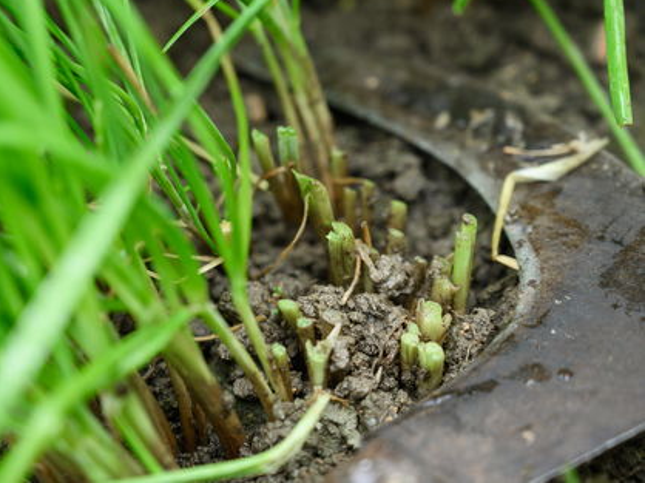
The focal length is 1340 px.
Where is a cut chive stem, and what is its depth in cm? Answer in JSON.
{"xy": [463, 261], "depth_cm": 36.6}
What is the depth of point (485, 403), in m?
0.33
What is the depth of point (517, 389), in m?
0.33
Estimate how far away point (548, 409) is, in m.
0.33
